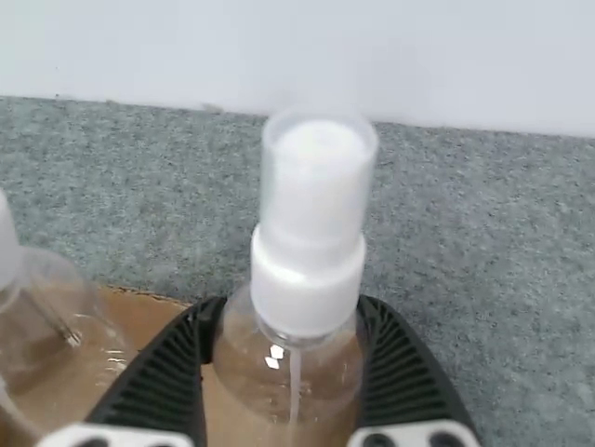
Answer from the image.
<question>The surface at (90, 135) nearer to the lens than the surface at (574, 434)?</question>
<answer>nope</answer>
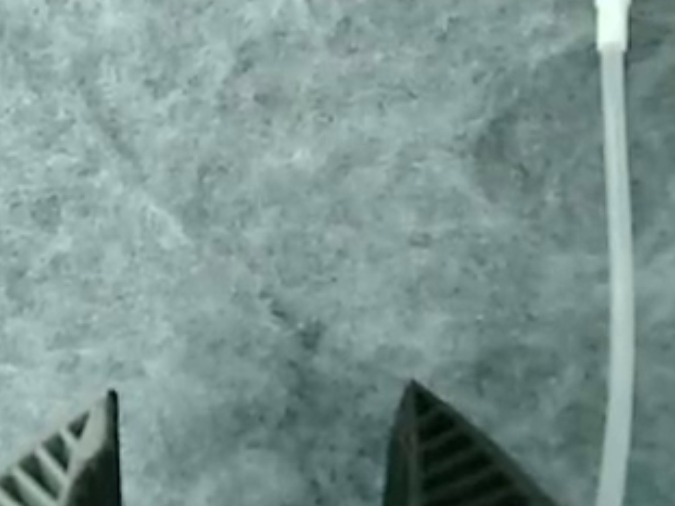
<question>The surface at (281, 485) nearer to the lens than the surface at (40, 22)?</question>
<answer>yep</answer>
